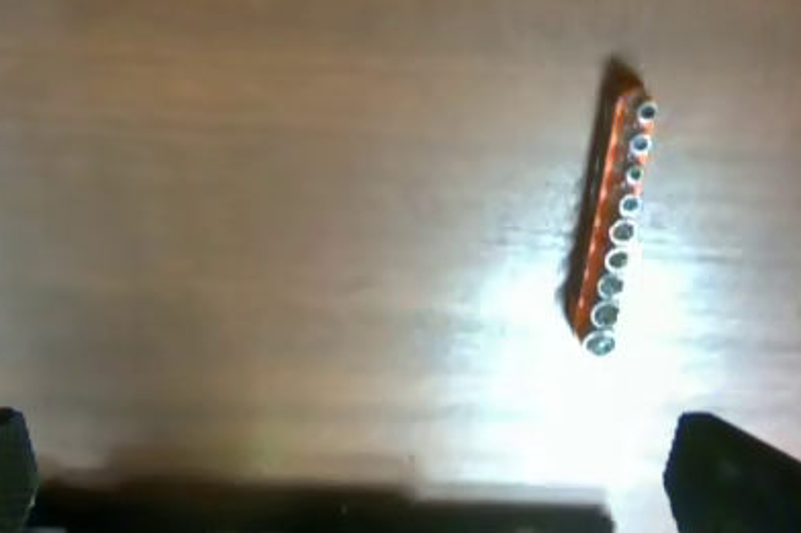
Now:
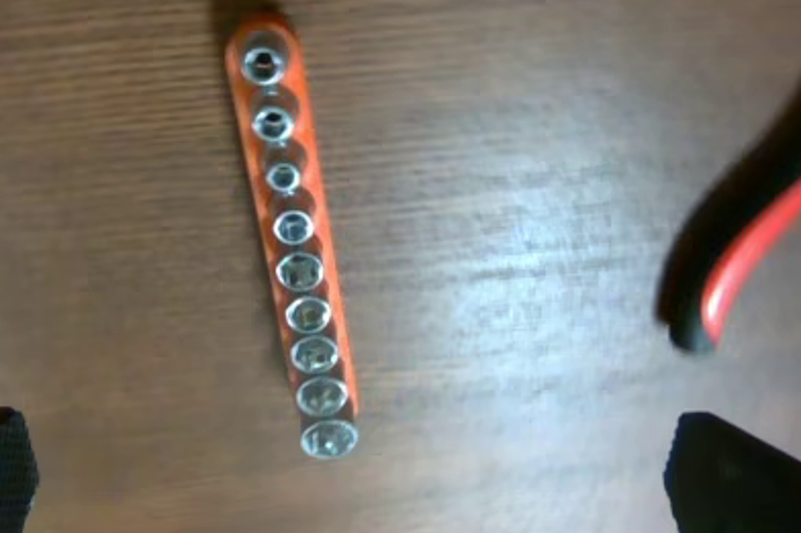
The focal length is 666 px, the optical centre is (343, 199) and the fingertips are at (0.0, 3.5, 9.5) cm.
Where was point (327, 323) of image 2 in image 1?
[626, 269]
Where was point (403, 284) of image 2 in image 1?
[656, 255]
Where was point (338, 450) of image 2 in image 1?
[604, 352]
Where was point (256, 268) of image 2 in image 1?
[573, 230]
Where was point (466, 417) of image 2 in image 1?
[669, 354]
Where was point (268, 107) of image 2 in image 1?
[641, 134]
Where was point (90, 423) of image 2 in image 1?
[433, 319]
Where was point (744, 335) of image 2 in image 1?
out of view
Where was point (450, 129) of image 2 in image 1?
[713, 164]
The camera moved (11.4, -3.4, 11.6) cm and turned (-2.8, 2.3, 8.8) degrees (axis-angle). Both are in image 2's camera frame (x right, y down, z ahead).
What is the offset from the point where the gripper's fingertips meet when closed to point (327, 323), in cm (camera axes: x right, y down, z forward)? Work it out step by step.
In image 1: (626, 269)
Lens distortion: small
With the camera's turn undone = (626, 269) rotated by (2.8, -2.3, -8.8) degrees = (599, 194)
Disparity in x = 599 - 327 = 272 px
Pixels from centre = 599 - 343 = 256 px
Depth = (focal length * move right - pixels from centre * move ahead) / disparity = (666 * 11.4 - 256 * 11.6) / 272 = (7592.4 - 2969.6) / 272 = 4622.8 / 272 = 17.0 cm
Right of the camera = (x - centre x) * depth / focal length = (327 - 343) * 17.0 / 666 = -0.4 cm
Down from the camera = (y - centre y) * depth / focal length = (323 - 199) * 17.0 / 666 = 3.2 cm
Offset = (right, down, depth) - fingertips = (-0.4, 3.2, 17.0) - (0.0, 3.5, 9.5) = (-0.4, -0.3, 7.5) cm
Between the fingers? no
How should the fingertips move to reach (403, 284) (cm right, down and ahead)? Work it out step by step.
In image 1: (656, 255)
Lens distortion: small
With the camera's turn undone = (656, 255) rotated by (2.8, -2.3, -8.8) degrees = (626, 176)
Disparity in x = 626 - 403 = 223 px
Pixels from centre = 626 - 343 = 283 px
Depth = (focal length * move right - pixels from centre * move ahead) / disparity = (666 * 11.4 - 283 * 11.6) / 223 = (7592.4 - 3282.8) / 223 = 4309.6 / 223 = 19.3 cm
Right of the camera = (x - centre x) * depth / focal length = (403 - 343) * 19.3 / 666 = 1.7 cm
Down from the camera = (y - centre y) * depth / focal length = (284 - 199) * 19.3 / 666 = 2.5 cm
Offset = (right, down, depth) - fingertips = (1.7, 2.5, 19.3) - (0.0, 3.5, 9.5) = (1.7, -1.0, 9.8) cm
Between the fingers? no
